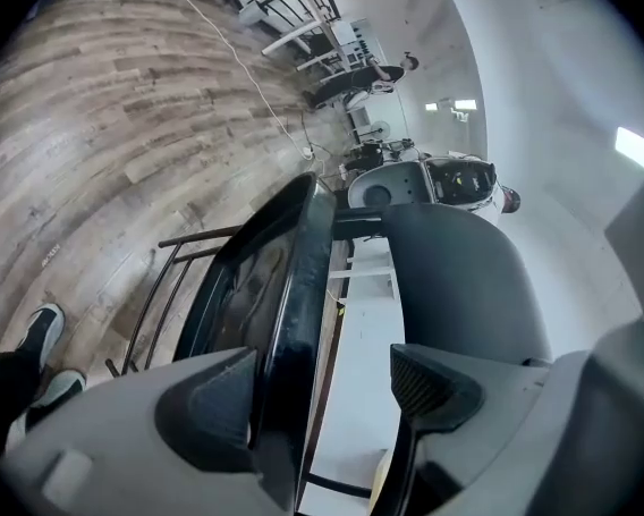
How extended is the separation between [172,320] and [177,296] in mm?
100

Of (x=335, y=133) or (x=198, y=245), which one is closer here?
(x=198, y=245)

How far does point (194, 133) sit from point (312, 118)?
2260 mm

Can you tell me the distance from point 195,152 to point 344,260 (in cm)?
223.8

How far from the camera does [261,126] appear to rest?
1.195 meters

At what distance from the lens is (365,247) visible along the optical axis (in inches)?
111.92

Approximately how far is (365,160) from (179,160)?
320.8 centimetres

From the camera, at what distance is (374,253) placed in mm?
2661

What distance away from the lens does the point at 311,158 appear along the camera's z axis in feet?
6.518

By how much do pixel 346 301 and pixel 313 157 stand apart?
193.0 cm

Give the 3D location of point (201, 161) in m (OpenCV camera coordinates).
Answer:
(-0.636, -0.515, 0.733)

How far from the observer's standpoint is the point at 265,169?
1216 mm

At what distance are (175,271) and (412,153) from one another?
3.528m

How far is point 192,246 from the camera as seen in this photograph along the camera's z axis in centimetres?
67.3

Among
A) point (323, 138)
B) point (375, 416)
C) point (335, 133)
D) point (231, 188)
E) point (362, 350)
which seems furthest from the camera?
point (335, 133)

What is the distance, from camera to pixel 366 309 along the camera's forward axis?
197.5 centimetres

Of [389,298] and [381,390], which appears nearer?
[381,390]

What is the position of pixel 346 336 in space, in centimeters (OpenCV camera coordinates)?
(27.8, 89.6, 182.9)

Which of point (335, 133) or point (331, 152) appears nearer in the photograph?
point (331, 152)

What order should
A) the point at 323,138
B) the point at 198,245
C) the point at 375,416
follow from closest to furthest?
1. the point at 198,245
2. the point at 375,416
3. the point at 323,138

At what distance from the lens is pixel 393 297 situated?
6.343 ft

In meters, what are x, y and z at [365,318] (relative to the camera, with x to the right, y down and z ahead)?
(0.513, 0.706, 1.901)

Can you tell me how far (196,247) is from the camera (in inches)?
27.24
